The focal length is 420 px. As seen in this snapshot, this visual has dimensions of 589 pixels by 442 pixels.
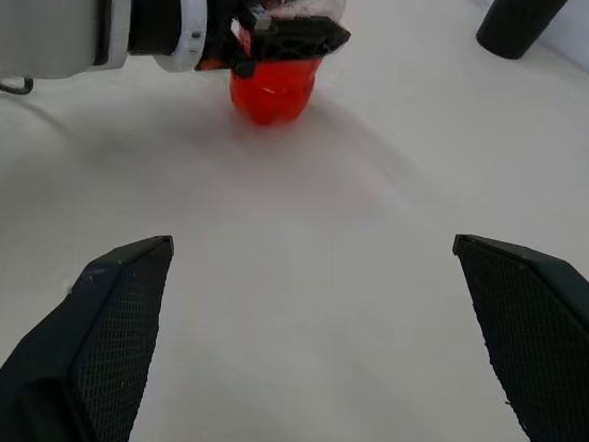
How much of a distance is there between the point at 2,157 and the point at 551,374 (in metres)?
0.303

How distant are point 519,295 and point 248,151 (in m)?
0.258

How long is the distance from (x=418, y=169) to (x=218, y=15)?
8.24 inches

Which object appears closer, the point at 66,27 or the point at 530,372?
the point at 530,372

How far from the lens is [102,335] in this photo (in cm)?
6.5

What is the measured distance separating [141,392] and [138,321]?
0.014 m

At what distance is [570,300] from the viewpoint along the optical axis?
2.78 inches

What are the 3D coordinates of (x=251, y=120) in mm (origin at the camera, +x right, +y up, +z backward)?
(-35, 80, -331)

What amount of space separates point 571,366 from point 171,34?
0.721 ft

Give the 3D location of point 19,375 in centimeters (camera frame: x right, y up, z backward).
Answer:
(-3.8, -2.1, -5.6)

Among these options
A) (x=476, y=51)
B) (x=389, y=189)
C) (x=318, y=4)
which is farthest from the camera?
(x=476, y=51)

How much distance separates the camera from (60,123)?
285 millimetres

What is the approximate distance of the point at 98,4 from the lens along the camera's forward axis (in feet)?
0.628

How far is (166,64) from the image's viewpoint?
0.235 meters

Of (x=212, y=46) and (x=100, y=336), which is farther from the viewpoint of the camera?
(x=212, y=46)

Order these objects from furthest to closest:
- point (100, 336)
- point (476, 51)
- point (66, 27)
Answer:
point (476, 51), point (66, 27), point (100, 336)

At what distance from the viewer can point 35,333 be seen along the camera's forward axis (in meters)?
0.061

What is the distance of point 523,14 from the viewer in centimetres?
46.2

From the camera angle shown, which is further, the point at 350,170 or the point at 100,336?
the point at 350,170

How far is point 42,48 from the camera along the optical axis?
0.189 metres

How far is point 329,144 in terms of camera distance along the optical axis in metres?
0.348

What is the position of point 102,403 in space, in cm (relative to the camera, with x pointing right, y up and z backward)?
(-3.0, -2.8, -6.4)

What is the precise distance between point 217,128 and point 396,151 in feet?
0.505
